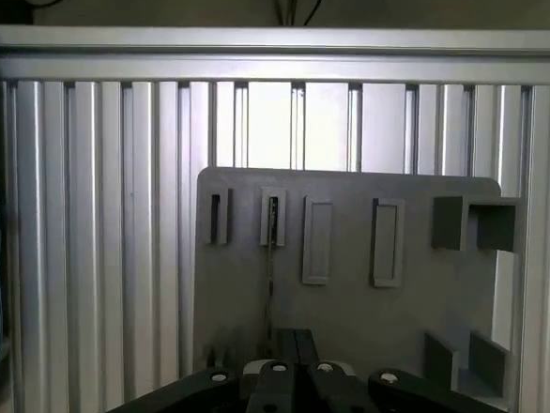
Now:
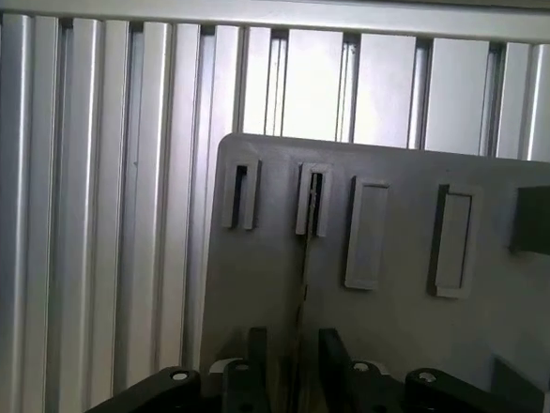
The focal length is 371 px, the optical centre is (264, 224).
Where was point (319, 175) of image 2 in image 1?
[275, 198]
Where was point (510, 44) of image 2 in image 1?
[421, 85]
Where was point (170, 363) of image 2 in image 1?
[168, 354]
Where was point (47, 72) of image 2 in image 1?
[55, 125]
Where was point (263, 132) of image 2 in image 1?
[232, 162]
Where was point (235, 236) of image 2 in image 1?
[214, 249]
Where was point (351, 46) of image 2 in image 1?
[299, 90]
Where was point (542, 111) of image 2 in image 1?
[450, 136]
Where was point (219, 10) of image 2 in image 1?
[191, 70]
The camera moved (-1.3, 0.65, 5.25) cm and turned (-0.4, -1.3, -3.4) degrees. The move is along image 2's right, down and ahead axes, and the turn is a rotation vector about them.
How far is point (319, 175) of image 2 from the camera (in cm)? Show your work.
Same point in image 1: (275, 198)
Lens distortion: small
With the camera's turn undone = (275, 198) rotated by (0.4, 1.3, 3.4) degrees = (285, 196)
Parallax in x = 285 - 319 = -34 px
Pixels from centre = 285 - 264 = 21 px
Depth = (focal length * move right - pixels from centre * move ahead) / parallax = (371 * (-1.3) - 21 * 5.25) / (-34) = (-482.3 - 110.25) / (-34) = -592.55 / (-34) = 17.4 cm
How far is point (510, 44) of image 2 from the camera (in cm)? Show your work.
Same point in image 1: (421, 85)
Lens distortion: small
With the camera's turn undone = (421, 85) rotated by (0.4, 1.3, 3.4) degrees = (440, 91)
Parallax in x = 440 - 510 = -70 px
Pixels from centre = 440 - 264 = 176 px
Depth = (focal length * move right - pixels from centre * move ahead) / parallax = (371 * (-1.3) - 176 * 5.25) / (-70) = (-482.3 - 924) / (-70) = -1406.3 / (-70) = 20.1 cm
